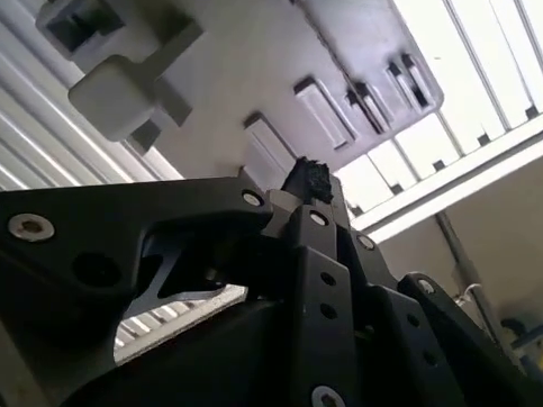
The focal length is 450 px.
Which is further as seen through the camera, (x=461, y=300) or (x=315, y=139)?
(x=461, y=300)

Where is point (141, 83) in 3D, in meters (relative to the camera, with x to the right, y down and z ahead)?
(-0.056, -0.052, 0.196)

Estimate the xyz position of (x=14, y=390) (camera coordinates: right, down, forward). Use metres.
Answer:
(-0.037, 0.027, 0.067)

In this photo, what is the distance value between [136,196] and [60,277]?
1.09 inches

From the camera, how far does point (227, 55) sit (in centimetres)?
31.5

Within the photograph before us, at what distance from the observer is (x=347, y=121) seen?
0.33 m

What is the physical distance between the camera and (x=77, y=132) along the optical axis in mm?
362

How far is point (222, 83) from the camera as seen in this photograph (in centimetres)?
32.6

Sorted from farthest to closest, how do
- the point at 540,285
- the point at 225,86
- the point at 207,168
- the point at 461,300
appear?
the point at 540,285 → the point at 461,300 → the point at 207,168 → the point at 225,86

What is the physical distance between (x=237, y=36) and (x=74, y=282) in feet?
0.89

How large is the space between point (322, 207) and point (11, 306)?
83 millimetres

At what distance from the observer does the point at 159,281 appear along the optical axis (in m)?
0.10

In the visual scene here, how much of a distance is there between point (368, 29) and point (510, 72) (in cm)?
11.4

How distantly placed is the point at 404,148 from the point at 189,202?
0.29 meters

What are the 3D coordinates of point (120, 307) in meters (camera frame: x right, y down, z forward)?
(-0.023, 0.016, 0.070)

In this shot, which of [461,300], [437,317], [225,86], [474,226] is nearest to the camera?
[437,317]

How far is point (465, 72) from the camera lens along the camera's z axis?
31.7 cm

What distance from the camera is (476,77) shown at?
0.32 metres

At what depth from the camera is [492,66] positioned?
0.31 m

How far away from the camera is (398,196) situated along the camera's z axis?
37.7 centimetres

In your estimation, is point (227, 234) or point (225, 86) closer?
point (227, 234)

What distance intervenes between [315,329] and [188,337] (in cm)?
2.1

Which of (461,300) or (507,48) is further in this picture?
(461,300)
